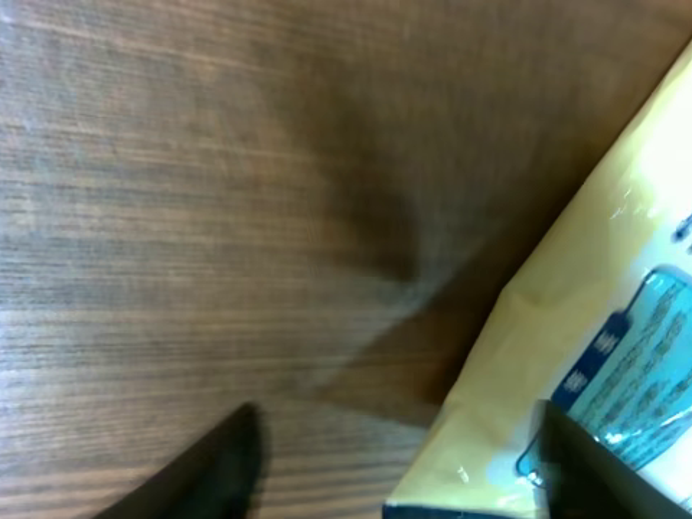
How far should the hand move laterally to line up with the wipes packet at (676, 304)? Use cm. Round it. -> Right 6cm
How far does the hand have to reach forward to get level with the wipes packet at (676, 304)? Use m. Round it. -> Approx. 0.02m
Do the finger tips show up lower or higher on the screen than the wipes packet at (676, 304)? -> Lower
